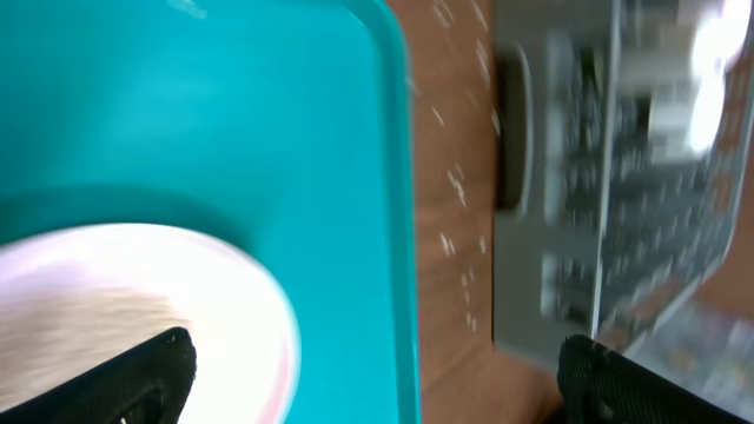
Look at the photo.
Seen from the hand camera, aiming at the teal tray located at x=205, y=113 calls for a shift up.
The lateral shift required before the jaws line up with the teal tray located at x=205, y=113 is 9.5 cm left.
